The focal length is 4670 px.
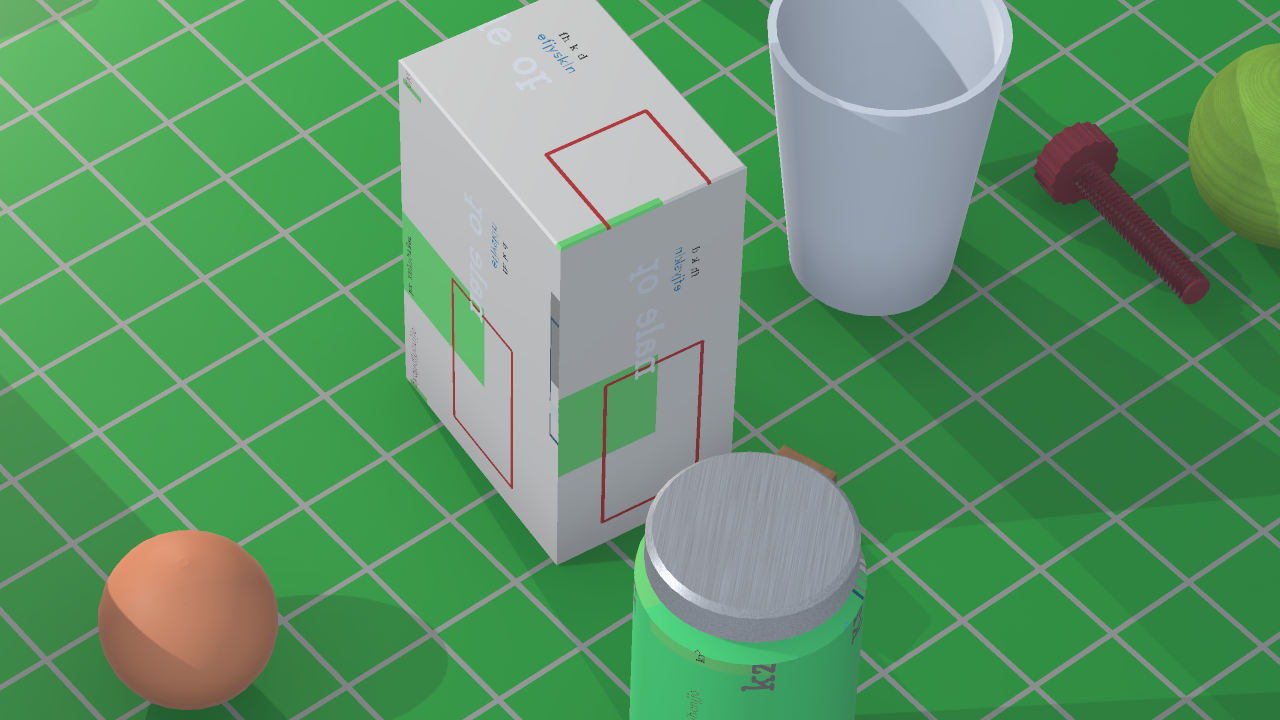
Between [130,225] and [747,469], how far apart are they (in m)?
0.334

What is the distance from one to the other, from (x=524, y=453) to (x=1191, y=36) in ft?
1.107

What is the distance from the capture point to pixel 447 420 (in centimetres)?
156.1

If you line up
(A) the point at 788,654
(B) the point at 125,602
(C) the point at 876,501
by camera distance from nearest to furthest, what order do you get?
(A) the point at 788,654
(B) the point at 125,602
(C) the point at 876,501

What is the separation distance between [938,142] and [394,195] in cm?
21.3

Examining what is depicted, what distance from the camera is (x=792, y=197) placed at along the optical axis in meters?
1.578

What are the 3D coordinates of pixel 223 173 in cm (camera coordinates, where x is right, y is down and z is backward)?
(-14.6, -6.6, -164.2)

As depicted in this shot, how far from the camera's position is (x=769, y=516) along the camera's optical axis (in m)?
1.364

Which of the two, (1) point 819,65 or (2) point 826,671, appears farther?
(1) point 819,65

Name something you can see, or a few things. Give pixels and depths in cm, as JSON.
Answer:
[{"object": "bolt", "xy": [1089, 178], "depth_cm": 162.3}, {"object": "cup", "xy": [881, 165], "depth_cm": 153.4}]

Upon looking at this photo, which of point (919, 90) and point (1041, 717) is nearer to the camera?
point (1041, 717)

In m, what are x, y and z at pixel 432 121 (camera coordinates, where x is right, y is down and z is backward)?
(-0.065, -0.075, -1.462)

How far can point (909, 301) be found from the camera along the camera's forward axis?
1601mm

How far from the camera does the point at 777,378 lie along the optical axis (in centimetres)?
158.3

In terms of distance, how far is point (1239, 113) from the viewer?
5.212 ft

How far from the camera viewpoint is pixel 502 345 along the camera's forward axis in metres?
1.488

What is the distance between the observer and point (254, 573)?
146.2 centimetres

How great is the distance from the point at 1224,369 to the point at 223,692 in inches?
14.50
